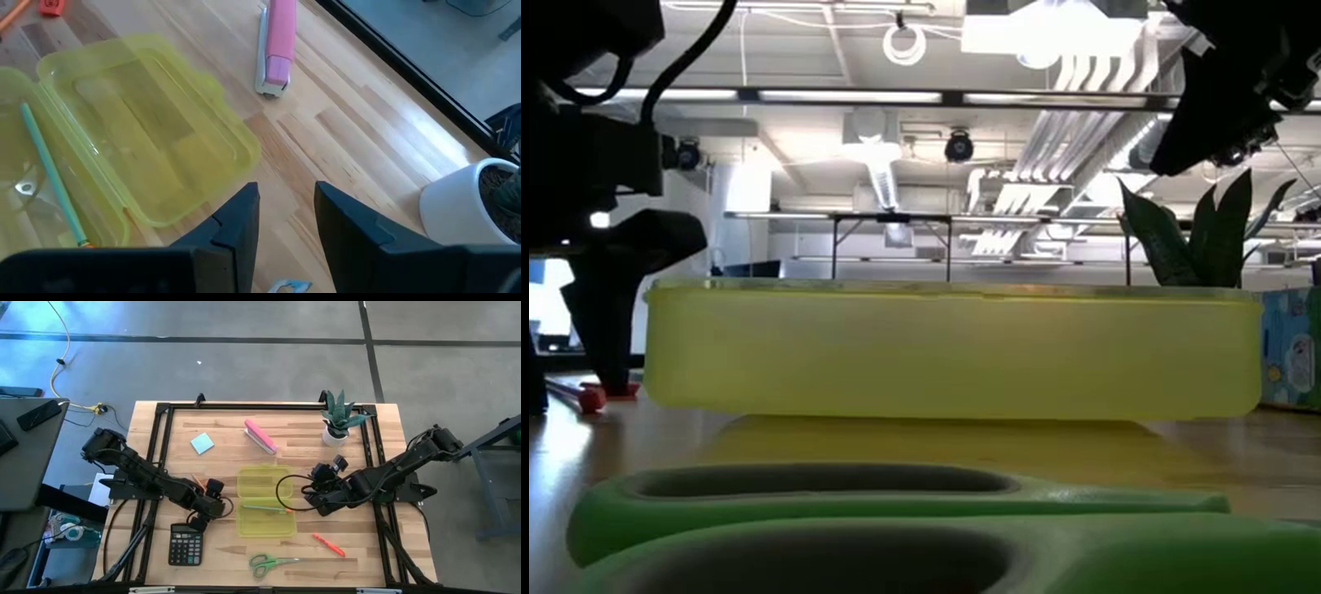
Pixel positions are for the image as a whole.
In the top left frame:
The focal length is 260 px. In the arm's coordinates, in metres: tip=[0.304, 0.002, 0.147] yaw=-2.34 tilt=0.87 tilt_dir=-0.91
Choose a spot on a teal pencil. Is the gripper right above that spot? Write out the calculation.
Teal pencil: at (51, 175)
Spot straight below the gripper: (248, 247)
Error right in the picture ≈ -0.185 m
Error up in the picture ≈ 0.055 m
Picture right, in the arm's axes = (cos(yaw), sin(yaw)) = (cos(-2.34), sin(-2.34)) = (-0.696, -0.718)
Picture up, in the arm's axes = (-sin(yaw), cos(yaw)) = (0.718, -0.696)
Move = error right * picture right + error up * picture up = -0.185 * (-0.696, -0.718) + 0.055 * (0.718, -0.696) = (0.168, 0.095) m
Target = tip + move = (0.304, 0.002) + (0.168, 0.095) = (0.472, 0.097) m
Length of the move = sqrt(0.168^2 + 0.095^2) = 0.193 m
Lined up (within 0.02 m)? 0.193 >= 0.02, so no
